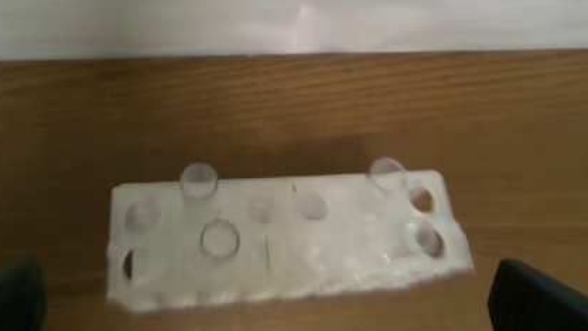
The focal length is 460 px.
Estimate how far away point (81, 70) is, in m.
0.360
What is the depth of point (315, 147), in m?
0.358
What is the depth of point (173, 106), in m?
0.357
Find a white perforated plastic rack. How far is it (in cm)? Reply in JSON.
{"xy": [228, 241], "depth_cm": 23.2}
